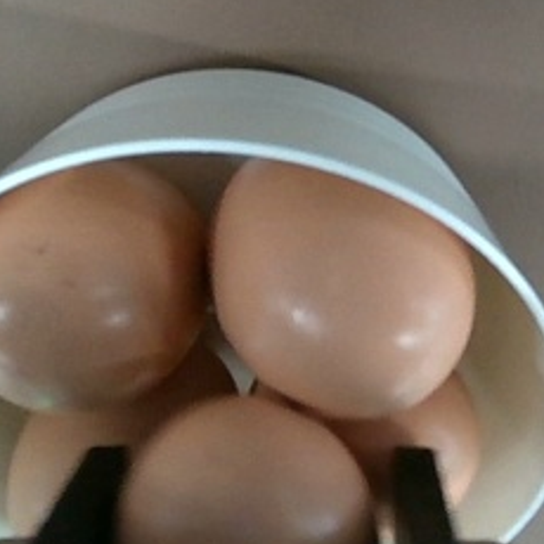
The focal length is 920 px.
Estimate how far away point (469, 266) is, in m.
0.148
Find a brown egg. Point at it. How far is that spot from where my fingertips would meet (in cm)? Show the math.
Where the fingertips would meet: pixel (264, 497), depth ≈ 16.4 cm
Brown egg: pixel (344, 289), depth ≈ 13.3 cm
Ahead = object depth − fingertip depth = 13.3 − 16.4 = -3.1 cm
Right of the fingertips ≈ 1.4 cm
Down from the fingertips ≈ -4.2 cm
Total distance = √(ahead² + right² + down²) = √((-3.1)² + 1.4² + (-4.2)²) = 5.4 cm
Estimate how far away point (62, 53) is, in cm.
17.0
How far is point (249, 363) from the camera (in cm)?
14.5
